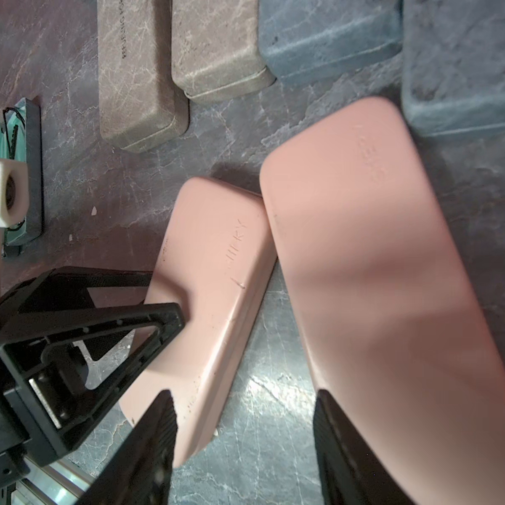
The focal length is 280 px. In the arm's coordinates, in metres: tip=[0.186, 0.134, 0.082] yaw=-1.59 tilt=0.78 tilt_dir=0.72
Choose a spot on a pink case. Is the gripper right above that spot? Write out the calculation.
Pink case: at (400, 348)
Spot straight below the gripper: (317, 356)
Gap right in the image ≈ 0.043 m
Gap up in the image ≈ 0.017 m
Image right, in the arm's axes = (cos(yaw), sin(yaw)) = (cos(-1.59), sin(-1.59)) = (-0.019, -1.000)
Image up, in the arm's axes = (-sin(yaw), cos(yaw)) = (1.000, -0.019)
Move = gap right × image right + gap up × image up = 0.043 × (-0.019, -1.000) + 0.017 × (1.000, -0.019) = (0.016, -0.043) m
Target = tip + move = (0.186, 0.134) + (0.016, -0.043) = (0.202, 0.091) m
Distance to move = √(0.016² + (-0.043)²) = 0.046 m
Lined up (within 0.02 m)? 0.046 ≥ 0.02, so no
